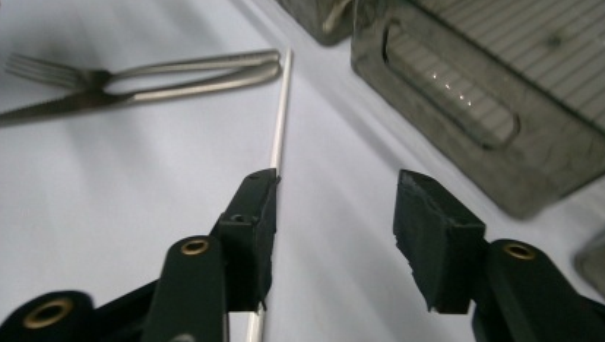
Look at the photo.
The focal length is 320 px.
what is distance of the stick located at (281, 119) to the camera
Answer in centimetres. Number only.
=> 21.5
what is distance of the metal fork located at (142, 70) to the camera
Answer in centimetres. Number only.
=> 24.4
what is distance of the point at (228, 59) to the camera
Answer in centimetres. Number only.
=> 24.0
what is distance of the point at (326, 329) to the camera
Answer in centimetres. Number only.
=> 15.5
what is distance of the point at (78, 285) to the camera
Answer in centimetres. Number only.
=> 17.7
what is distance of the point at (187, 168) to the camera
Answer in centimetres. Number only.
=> 20.5
